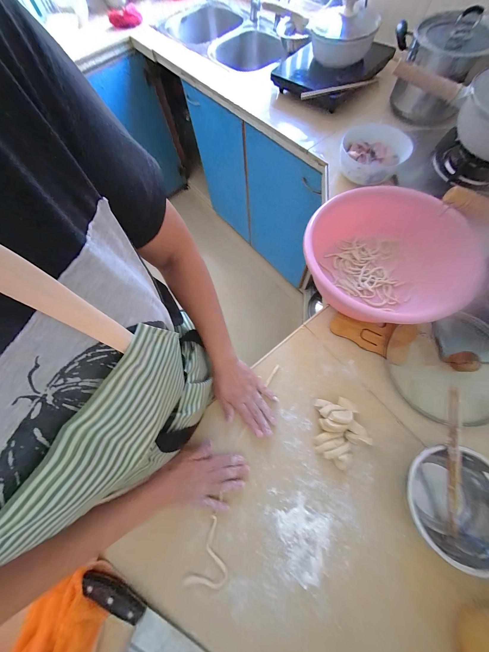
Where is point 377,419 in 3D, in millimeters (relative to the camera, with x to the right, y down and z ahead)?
(257, 182, 414)

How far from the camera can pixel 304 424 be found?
0.420 metres

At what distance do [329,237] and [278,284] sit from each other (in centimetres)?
88.6

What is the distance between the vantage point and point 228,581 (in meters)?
0.348

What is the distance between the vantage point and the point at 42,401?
14.5cm

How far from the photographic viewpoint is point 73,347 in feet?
0.501

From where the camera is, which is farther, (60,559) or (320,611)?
(320,611)

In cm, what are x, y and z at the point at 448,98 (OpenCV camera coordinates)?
(48.9, -54.6, 51.3)

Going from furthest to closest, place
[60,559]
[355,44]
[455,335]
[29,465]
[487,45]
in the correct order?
1. [355,44]
2. [487,45]
3. [455,335]
4. [60,559]
5. [29,465]

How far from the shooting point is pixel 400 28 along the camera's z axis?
0.580 meters

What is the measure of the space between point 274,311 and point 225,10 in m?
1.652

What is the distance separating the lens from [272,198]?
106.5cm

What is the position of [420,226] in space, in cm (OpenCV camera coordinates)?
(39.6, -22.5, 48.1)

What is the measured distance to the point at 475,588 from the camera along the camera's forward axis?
1.074 ft

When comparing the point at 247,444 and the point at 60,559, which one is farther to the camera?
the point at 247,444

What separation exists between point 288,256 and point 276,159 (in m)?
0.483

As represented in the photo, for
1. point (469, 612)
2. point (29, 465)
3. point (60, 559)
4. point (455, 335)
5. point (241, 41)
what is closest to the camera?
point (29, 465)

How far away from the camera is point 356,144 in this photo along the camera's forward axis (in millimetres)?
606

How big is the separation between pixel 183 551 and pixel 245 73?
1502mm

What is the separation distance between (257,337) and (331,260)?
1001mm

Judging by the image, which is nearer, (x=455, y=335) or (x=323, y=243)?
(x=455, y=335)

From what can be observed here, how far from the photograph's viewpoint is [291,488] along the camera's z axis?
38.8 centimetres

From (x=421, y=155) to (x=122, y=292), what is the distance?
1.069m
